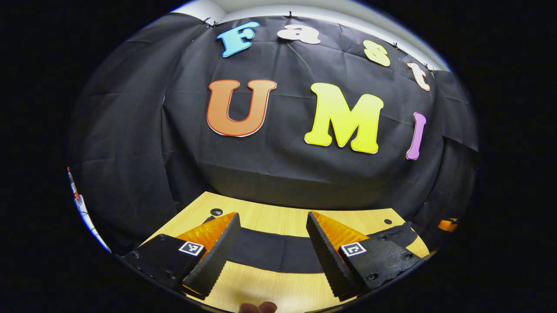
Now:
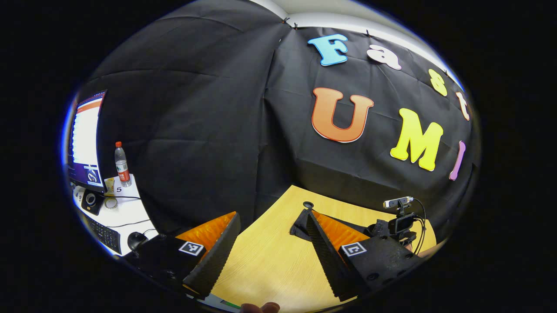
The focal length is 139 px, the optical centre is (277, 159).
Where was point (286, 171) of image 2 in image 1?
[196, 177]
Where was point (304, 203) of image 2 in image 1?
[212, 211]
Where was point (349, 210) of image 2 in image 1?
[270, 212]
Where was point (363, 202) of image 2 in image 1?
[286, 202]
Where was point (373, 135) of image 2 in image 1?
[278, 121]
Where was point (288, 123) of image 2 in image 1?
[185, 126]
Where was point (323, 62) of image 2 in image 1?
[224, 54]
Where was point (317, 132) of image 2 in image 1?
[213, 130]
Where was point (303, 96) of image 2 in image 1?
[199, 94]
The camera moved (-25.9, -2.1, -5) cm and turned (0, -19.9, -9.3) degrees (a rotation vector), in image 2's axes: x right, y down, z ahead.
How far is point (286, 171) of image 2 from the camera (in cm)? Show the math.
Match in image 1: (196, 177)
Lens distortion: too large to triangulate
Estimated depth ≈ 83.4 cm
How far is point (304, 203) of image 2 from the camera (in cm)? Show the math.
Match in image 1: (212, 211)
Lens distortion: too large to triangulate
Estimated depth ≈ 64.6 cm
